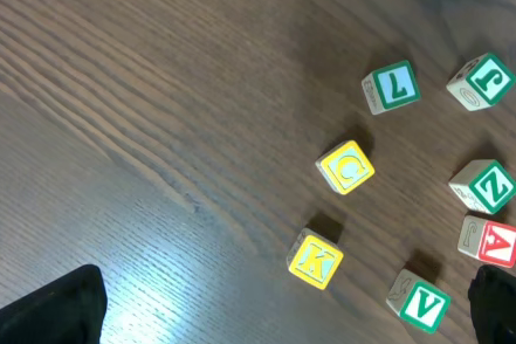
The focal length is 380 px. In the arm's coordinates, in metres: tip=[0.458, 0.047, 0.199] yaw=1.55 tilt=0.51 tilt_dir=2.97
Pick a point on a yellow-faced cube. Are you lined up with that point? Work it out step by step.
Yellow-faced cube: at (345, 166)
Going straight down, the gripper lands at: (261, 210)
Gap right in the image ~ 0.058 m
Gap up in the image ~ 0.035 m
Image right, in the arm's axes = (cos(yaw), sin(yaw)) = (cos(1.55), sin(1.55)) = (0.021, 1.000)
Image up, in the arm's axes = (-sin(yaw), cos(yaw)) = (-1.000, 0.021)
Move = gap right * image right + gap up * image up = 0.058 * (0.021, 1.000) + 0.035 * (-1.000, 0.021) = (-0.034, 0.059) m
Goal = tip + move = (0.458, 0.047) + (-0.034, 0.059) = (0.424, 0.106) m
Length of the move = sqrt((-0.034)**2 + 0.059**2) = 0.068 m
Lined up (within 0.02 m)? 0.068 >= 0.02, so no
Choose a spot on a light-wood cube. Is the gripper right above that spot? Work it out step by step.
Light-wood cube: at (483, 184)
Going straight down, the gripper lands at: (261, 210)
Gap right in the image ~ 0.164 m
Gap up in the image ~ 0.023 m
Image right, in the arm's axes = (cos(yaw), sin(yaw)) = (cos(1.55), sin(1.55)) = (0.021, 1.000)
Image up, in the arm's axes = (-sin(yaw), cos(yaw)) = (-1.000, 0.021)
Move = gap right * image right + gap up * image up = 0.164 * (0.021, 1.000) + 0.023 * (-1.000, 0.021) = (-0.020, 0.164) m
Goal = tip + move = (0.458, 0.047) + (-0.020, 0.164) = (0.438, 0.211) m
Length of the move = sqrt((-0.020)**2 + 0.164**2) = 0.165 m
Lined up (within 0.02 m)? 0.165 >= 0.02, so no
